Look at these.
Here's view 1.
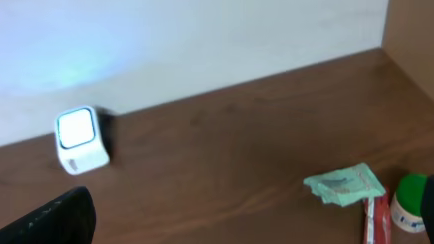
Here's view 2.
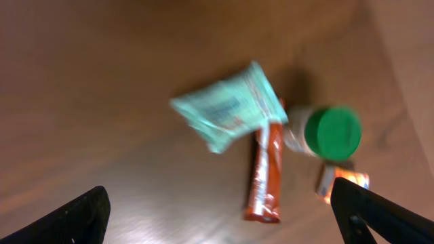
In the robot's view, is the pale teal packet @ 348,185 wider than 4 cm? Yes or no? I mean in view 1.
yes
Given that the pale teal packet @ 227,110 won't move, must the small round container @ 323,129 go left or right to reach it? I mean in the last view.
left
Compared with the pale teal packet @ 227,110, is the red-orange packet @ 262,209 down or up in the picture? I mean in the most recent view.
down
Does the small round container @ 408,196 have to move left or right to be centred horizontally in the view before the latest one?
left
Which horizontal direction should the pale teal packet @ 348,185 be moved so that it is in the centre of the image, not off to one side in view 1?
left
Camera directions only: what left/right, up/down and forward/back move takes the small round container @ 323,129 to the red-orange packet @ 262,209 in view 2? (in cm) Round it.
6 cm to the left, 11 cm down and 5 cm forward
